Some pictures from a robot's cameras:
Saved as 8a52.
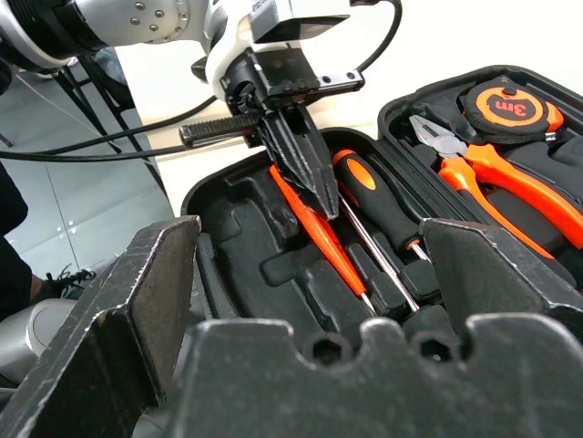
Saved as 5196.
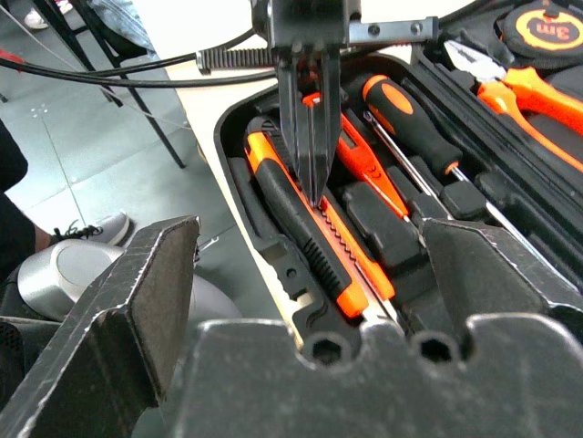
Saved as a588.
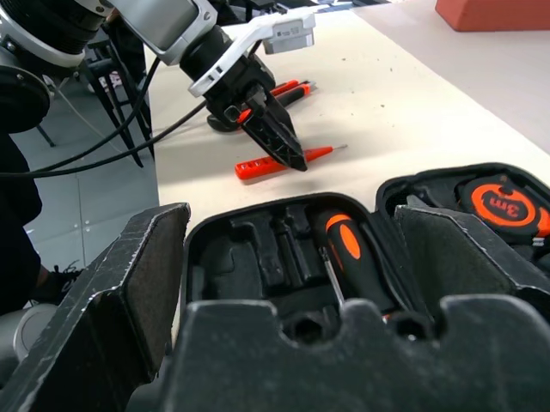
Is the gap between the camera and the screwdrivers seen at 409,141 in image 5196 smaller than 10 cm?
Nope.
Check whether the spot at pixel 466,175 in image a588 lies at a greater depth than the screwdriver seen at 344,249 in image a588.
Yep.
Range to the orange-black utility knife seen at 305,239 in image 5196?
18.3 cm.
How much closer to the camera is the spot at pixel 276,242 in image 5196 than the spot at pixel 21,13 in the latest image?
5.4 cm.
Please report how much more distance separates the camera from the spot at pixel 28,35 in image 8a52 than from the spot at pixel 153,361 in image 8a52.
16.0 cm.
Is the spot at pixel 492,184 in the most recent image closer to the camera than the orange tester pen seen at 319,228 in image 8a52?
Nope.
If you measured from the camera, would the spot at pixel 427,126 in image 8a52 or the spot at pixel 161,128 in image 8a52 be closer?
The spot at pixel 427,126 in image 8a52.
